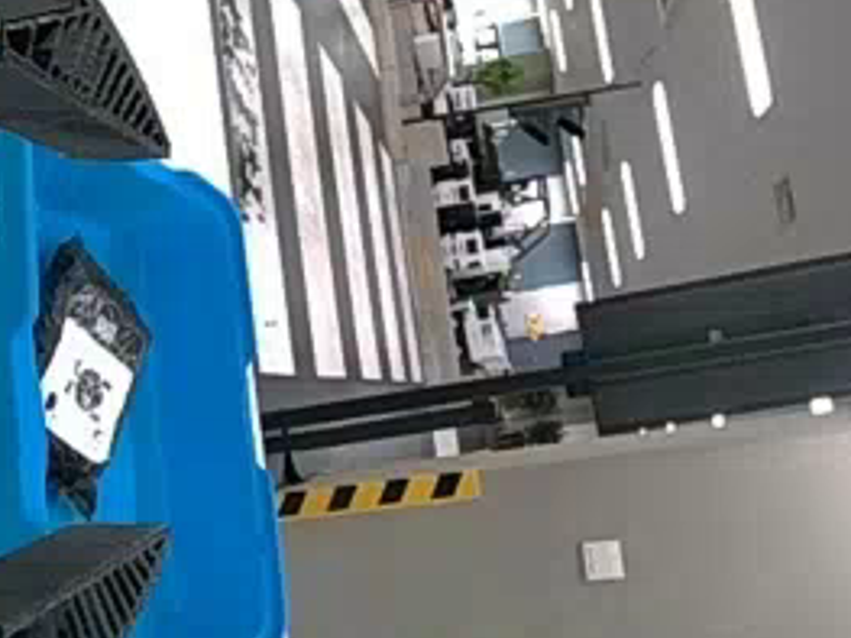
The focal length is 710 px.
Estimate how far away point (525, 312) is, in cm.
948.2
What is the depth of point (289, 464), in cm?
282.0
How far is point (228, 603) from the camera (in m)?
0.490
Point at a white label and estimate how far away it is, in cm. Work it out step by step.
Location: (85, 383)
Edge pixels: (67, 443), (99, 344)
Size in the image = √((99 - 67)² + (443 - 344)²) = 104 px
Real size ≈ 5.9 cm
Distance from the camera = focal length × real size / size in the image = 710 × 5.9 / 104 = 40.3 cm
